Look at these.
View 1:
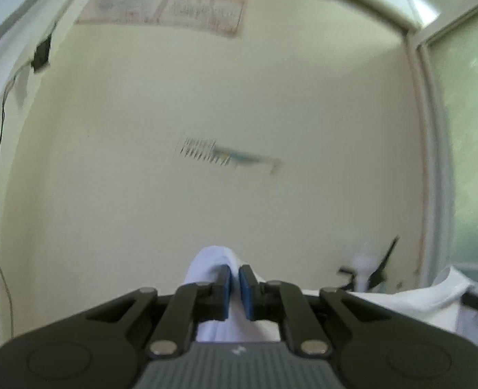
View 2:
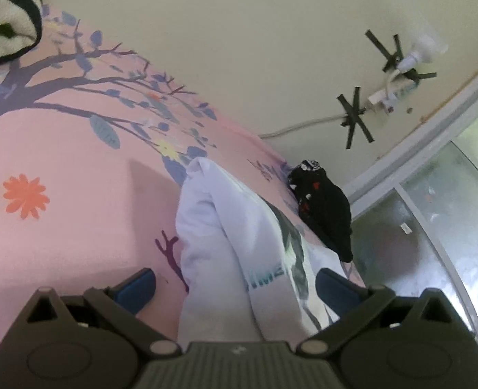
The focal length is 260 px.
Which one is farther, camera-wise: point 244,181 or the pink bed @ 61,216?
Point 244,181
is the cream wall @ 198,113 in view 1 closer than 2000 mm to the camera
Yes
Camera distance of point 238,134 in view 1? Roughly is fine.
Roughly 665 mm
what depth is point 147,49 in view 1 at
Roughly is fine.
Roughly 657 mm
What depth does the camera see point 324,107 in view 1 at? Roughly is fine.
Roughly 739 mm
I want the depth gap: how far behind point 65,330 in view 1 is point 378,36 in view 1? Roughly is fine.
Roughly 827 mm
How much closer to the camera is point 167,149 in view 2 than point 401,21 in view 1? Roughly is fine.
611 mm
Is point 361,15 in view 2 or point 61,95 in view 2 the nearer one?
Point 61,95 in view 2
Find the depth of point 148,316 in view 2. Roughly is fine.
Roughly 125 mm
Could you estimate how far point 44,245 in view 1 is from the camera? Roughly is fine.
Roughly 515 mm
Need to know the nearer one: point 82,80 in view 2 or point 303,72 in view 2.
Point 82,80 in view 2
